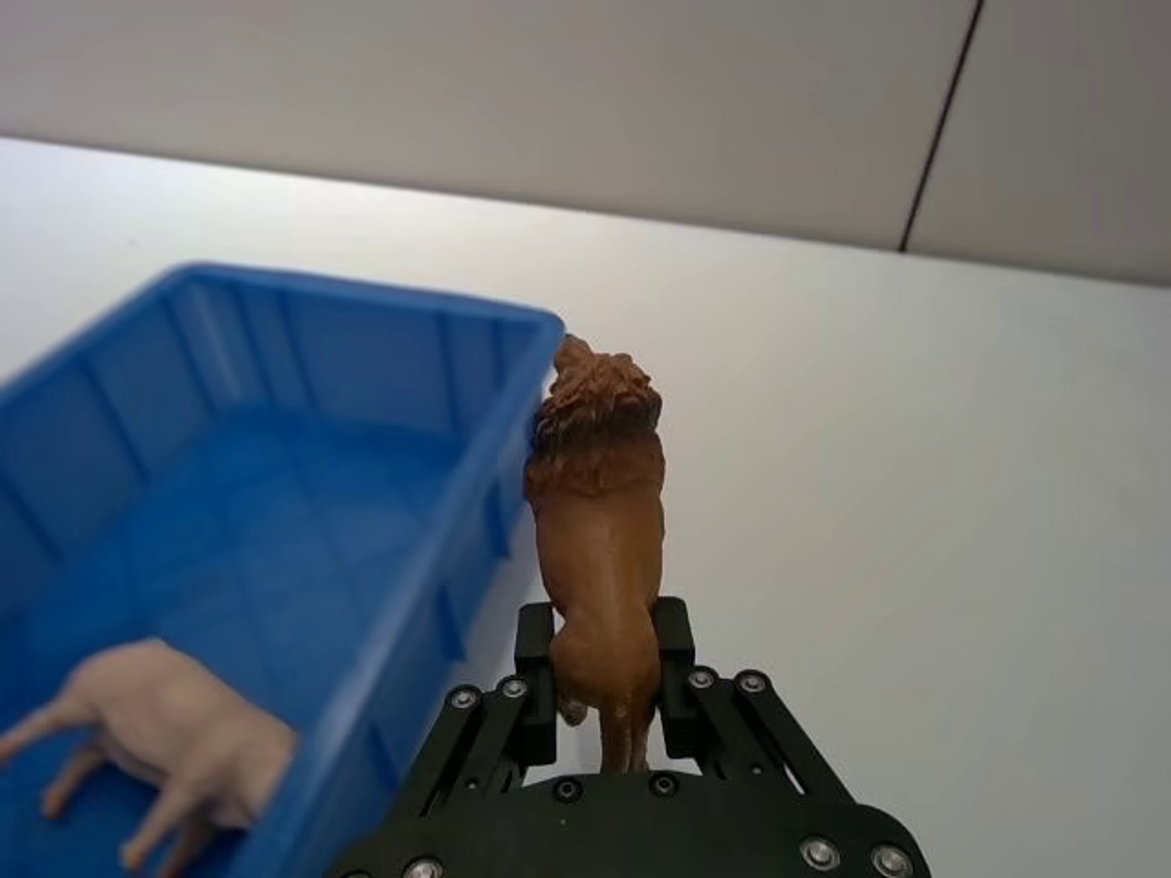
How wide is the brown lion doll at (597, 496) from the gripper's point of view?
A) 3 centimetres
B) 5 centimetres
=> A
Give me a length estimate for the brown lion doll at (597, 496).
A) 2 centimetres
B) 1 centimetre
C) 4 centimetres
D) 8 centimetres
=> D
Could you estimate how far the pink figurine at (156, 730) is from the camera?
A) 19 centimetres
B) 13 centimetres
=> A
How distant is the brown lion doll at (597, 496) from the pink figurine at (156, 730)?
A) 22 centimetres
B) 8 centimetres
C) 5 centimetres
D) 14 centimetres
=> D
